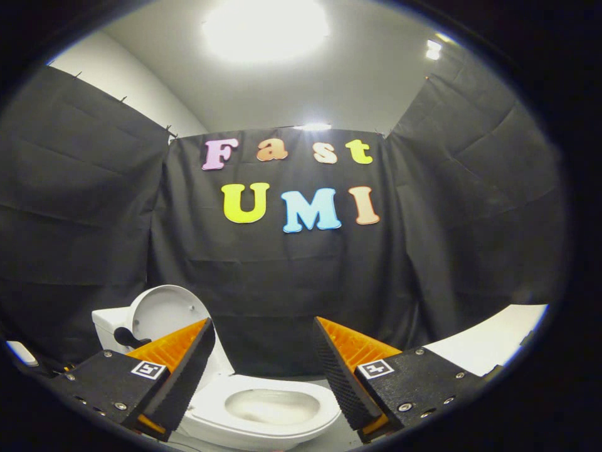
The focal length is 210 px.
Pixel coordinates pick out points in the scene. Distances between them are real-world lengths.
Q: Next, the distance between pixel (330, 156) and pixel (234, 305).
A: The 3D distance between pixel (330, 156) and pixel (234, 305) comes to 136.6 cm.
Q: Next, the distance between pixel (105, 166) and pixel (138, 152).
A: The 3D distance between pixel (105, 166) and pixel (138, 152) comes to 34.9 cm.
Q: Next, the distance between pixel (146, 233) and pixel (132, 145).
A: The 3D distance between pixel (146, 233) and pixel (132, 145) comes to 75.3 cm.
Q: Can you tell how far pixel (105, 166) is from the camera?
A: The distance from the camera to pixel (105, 166) comes out to 74.7 cm.
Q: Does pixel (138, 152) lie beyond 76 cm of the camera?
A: yes
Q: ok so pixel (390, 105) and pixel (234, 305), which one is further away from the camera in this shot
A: Depth comparison of pixel (390, 105) and pixel (234, 305): the farther is pixel (390, 105).
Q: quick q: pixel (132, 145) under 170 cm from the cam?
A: yes
